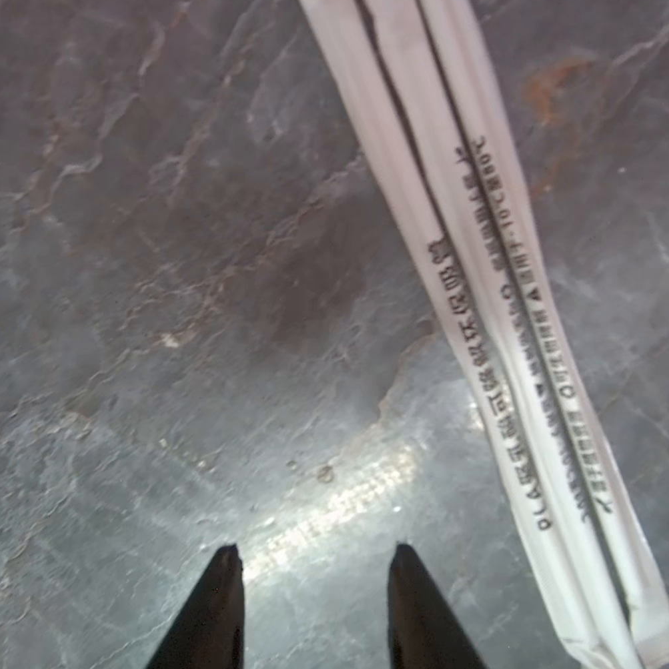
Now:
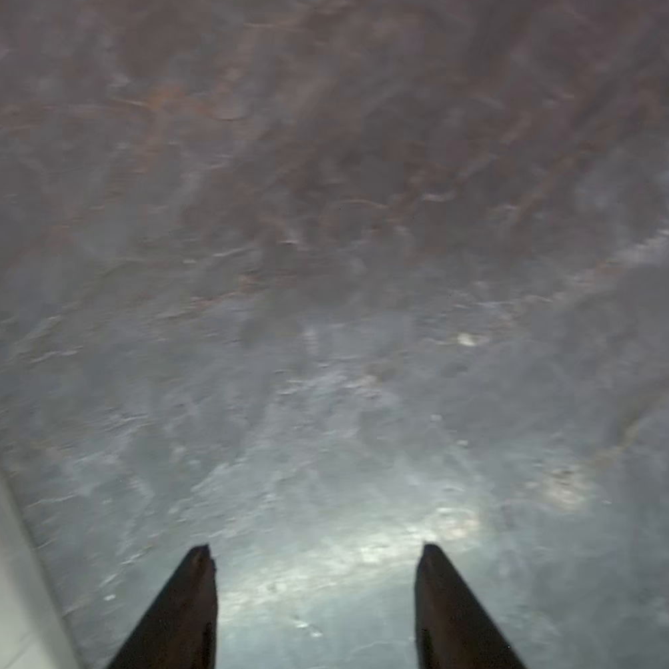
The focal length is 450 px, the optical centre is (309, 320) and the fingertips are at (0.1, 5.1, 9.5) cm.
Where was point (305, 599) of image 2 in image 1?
out of view
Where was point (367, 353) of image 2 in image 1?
[59, 386]
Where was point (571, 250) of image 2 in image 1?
[260, 198]
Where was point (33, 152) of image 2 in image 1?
out of view
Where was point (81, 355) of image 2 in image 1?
out of view
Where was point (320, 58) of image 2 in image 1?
out of view
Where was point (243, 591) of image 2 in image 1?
out of view
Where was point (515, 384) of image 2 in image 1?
[242, 380]
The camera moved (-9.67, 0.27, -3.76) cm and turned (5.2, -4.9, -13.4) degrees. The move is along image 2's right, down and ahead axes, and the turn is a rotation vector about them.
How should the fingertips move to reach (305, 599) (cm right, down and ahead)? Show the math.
Match in image 1: out of view, so can't triangulate
Estimated depth ≈ 20.0 cm
Right of the camera ≈ -0.2 cm
Down from the camera ≈ 11.6 cm
From the fingertips = (right, down, depth) - fingertips = (-0.2, 11.6, 20.0) - (0.1, 5.1, 9.5) = (-0.3, 6.5, 10.5) cm
Between the fingers? no
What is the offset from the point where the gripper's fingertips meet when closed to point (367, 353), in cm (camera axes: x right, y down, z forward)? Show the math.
Match in image 1: (59, 386)
Lens distortion: small
With the camera's turn undone = (59, 386) rotated by (-5.2, 4.9, 13.4) degrees = (92, 370)
Shift in x = 92 - 367 = -275 px
Pixels from centre = 92 - 309 = -217 px
Depth = (focal length × move right - pixels from centre × move ahead) / shift = (450 × (-9.67) - (-217) × (-3.76)) / (-275) = (-4351.5 - 815.92) / (-275) = -5167.42 / (-275) = 18.8 cm
Right of the camera = (x - centre x) × depth / focal length = (367 - 309) × 18.8 / 450 = 2.4 cm
Down from the camera = (y - centre y) × depth / focal length = (353 - 320) × 18.8 / 450 = 1.4 cm
From the fingertips = (right, down, depth) - fingertips = (2.4, 1.4, 18.8) - (0.1, 5.1, 9.5) = (2.3, -3.7, 9.3) cm
Between the fingers? no
